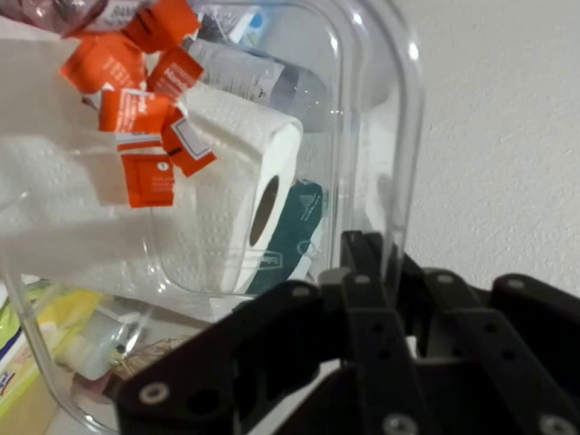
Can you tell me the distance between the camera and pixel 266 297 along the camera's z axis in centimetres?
11.7

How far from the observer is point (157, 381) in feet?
0.29

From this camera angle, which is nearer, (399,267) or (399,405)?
(399,405)

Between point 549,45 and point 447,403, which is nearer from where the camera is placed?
point 447,403

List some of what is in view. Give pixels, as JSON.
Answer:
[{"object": "clear bowl", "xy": [410, 139]}]

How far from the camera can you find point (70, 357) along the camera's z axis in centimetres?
54.3

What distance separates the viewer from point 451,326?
10.3 centimetres

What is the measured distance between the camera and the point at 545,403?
0.07 m

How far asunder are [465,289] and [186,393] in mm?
79

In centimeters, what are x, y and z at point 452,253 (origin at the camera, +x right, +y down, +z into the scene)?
(24.4, 5.4, 66.4)

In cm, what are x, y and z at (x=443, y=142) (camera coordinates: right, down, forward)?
(23.2, -11.4, 66.7)

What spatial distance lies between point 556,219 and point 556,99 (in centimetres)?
16.8

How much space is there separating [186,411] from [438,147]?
0.65 meters

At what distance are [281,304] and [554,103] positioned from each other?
65.1 centimetres

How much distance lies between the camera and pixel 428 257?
669 millimetres

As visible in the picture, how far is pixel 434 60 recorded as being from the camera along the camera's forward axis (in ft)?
2.23

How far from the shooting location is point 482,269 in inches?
25.17
